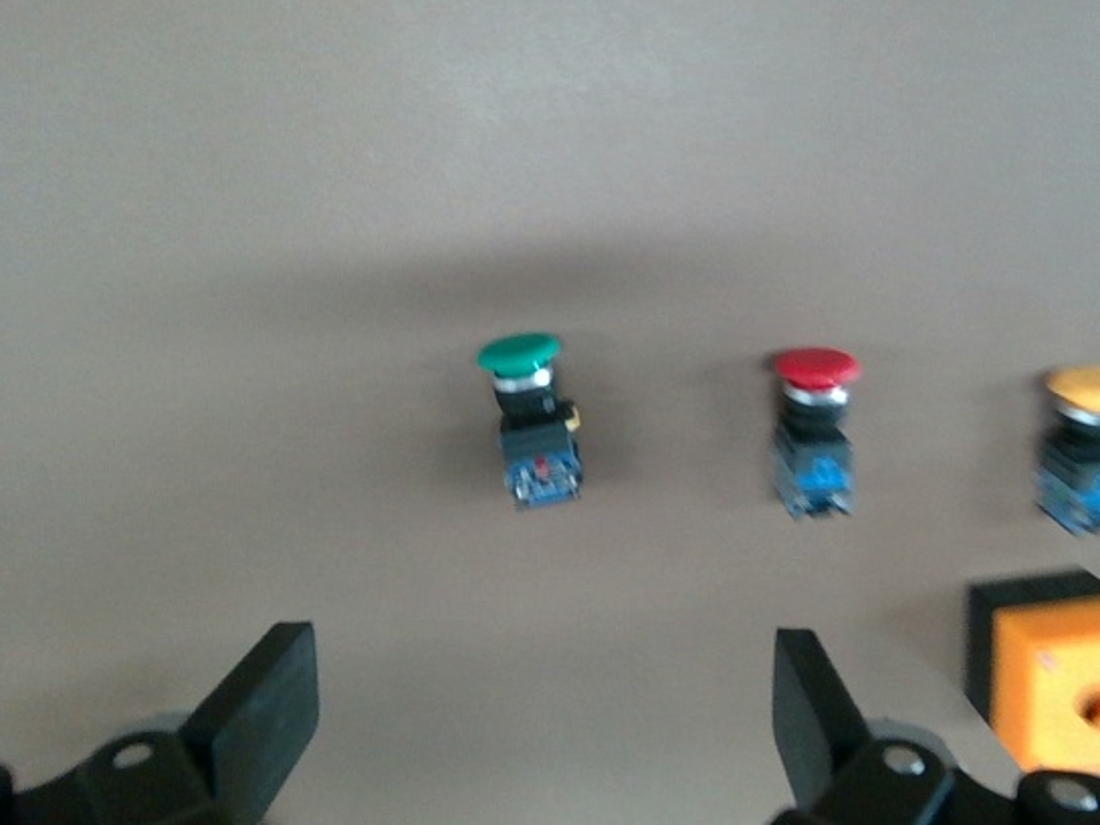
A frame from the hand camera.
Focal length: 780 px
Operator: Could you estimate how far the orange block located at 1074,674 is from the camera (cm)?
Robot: 38.1 cm
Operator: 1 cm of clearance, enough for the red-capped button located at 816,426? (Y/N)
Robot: N
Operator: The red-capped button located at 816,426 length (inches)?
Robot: 3.3 in
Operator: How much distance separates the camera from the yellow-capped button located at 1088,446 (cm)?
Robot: 38.8 cm
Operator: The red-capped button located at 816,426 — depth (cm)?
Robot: 37.4 cm
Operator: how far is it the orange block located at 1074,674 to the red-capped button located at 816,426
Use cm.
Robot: 17.9 cm
